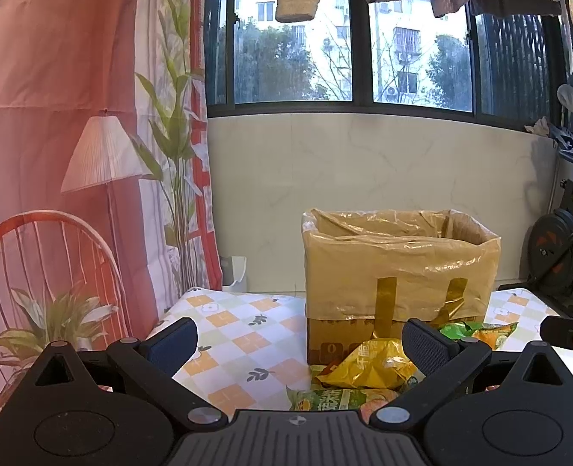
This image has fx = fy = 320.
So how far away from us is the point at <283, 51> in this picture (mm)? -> Looks like 1593 millimeters.
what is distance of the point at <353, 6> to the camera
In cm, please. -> Its depth is about 148.2 centimeters.
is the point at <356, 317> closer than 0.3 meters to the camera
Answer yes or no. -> no
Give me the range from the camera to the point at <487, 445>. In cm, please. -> 4.2 centimeters, roughly.
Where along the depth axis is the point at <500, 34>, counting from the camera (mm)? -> It's about 1476 millimeters away.
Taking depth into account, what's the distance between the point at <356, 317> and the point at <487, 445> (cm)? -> Roughly 42.9 centimeters in a straight line.
